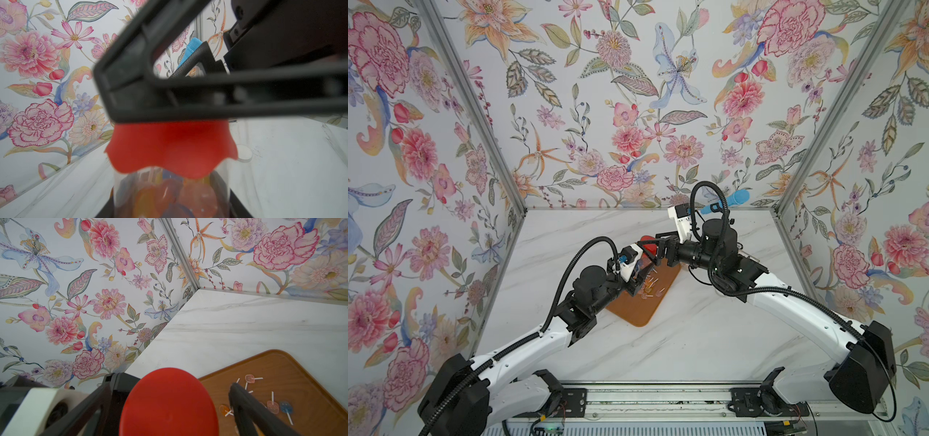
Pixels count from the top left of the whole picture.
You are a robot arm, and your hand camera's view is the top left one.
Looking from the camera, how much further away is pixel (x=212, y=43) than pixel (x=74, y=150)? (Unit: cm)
23.1 centimeters
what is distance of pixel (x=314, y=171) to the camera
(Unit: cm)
35.5 centimeters
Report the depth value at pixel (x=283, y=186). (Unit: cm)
33.7 centimeters
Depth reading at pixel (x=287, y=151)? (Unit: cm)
41.0 centimeters
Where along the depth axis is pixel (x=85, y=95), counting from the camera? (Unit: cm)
47.1 centimeters
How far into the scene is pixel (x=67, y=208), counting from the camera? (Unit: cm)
36.1 centimeters
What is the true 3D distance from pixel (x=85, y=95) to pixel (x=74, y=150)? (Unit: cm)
20.0 centimeters
